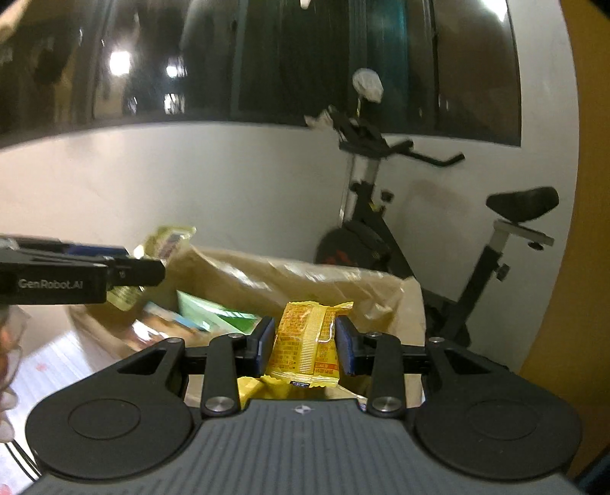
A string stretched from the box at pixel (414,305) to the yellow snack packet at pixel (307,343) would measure 0.135 metres.
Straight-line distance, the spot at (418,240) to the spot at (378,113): 0.755 metres.
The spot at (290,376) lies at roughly 0.116 metres from the camera.
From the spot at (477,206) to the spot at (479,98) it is 0.472 metres.
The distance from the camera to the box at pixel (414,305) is 0.226 metres.
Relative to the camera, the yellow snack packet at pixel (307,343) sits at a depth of 0.126 metres.
